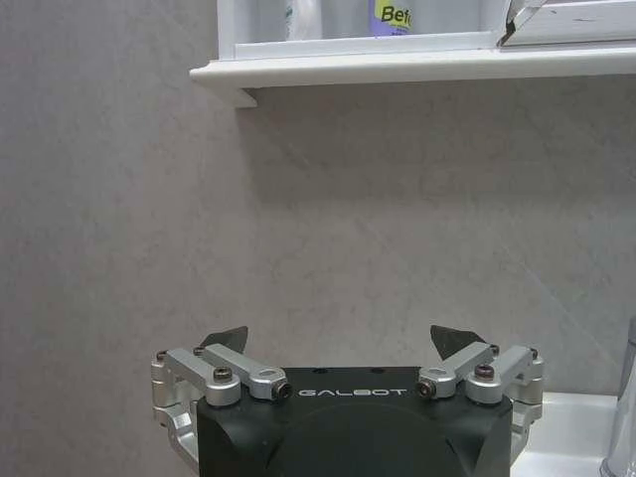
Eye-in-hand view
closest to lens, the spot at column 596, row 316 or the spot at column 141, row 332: The spot at column 596, row 316
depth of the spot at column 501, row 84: 455 millimeters
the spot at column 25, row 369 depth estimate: 598 millimeters
